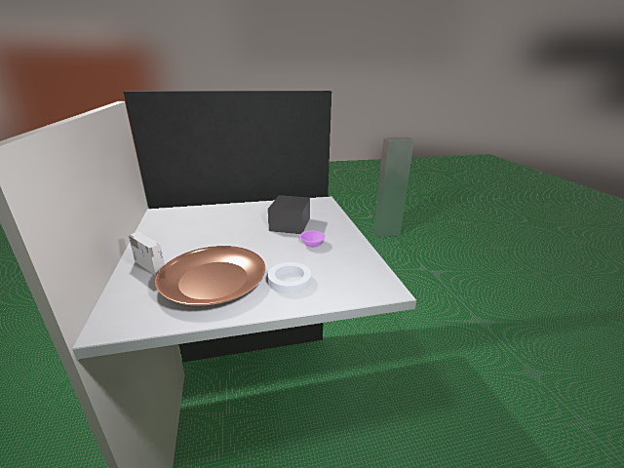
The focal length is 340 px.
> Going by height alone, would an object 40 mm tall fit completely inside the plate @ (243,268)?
no
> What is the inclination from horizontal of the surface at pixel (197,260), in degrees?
18
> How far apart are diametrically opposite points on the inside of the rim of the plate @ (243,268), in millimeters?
269
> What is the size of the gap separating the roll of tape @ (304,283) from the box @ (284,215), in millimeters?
219
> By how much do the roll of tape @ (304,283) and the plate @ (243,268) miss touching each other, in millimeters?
8
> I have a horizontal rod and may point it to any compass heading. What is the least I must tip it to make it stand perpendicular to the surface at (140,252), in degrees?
0
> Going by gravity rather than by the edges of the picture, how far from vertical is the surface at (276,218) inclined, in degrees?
0
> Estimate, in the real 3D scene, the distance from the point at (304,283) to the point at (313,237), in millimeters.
270
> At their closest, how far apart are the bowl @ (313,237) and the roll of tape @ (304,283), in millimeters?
117
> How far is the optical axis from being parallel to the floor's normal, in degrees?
64
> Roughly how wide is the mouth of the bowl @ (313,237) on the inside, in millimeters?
72
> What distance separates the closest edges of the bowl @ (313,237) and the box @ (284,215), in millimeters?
37
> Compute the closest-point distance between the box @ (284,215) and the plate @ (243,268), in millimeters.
178
